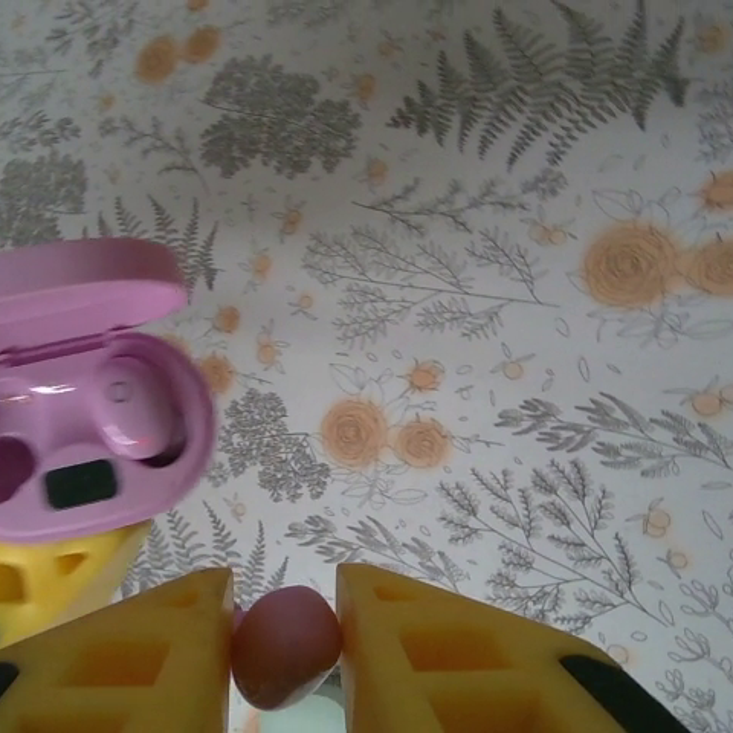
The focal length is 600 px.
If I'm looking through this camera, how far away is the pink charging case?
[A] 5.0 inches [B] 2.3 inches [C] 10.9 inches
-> A
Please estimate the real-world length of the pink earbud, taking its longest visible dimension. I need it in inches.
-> 0.8 inches
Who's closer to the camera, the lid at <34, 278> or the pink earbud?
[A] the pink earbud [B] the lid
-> B
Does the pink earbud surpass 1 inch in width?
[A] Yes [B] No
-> B
